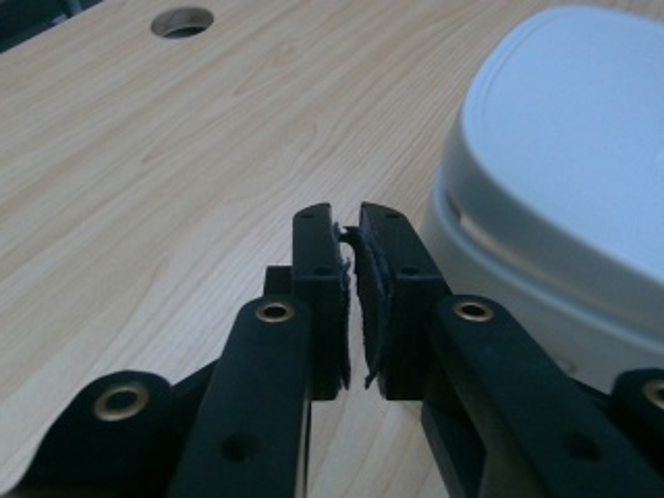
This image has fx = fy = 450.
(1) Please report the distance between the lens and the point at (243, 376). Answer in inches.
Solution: 2.4
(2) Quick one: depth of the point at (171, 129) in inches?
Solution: 10.9
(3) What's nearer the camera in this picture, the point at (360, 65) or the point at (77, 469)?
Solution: point at (77, 469)
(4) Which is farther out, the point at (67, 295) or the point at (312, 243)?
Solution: point at (67, 295)
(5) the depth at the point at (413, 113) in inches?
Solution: 11.1
